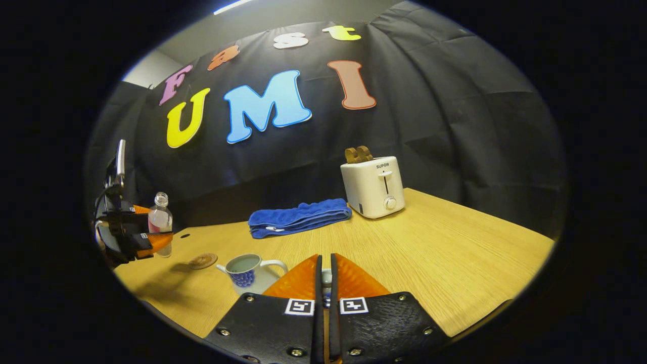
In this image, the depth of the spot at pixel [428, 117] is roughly 0.517 m.
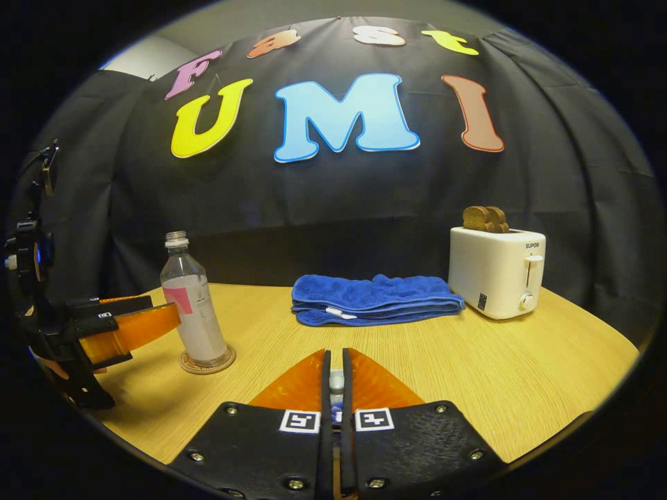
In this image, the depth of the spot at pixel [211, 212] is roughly 0.599 m.
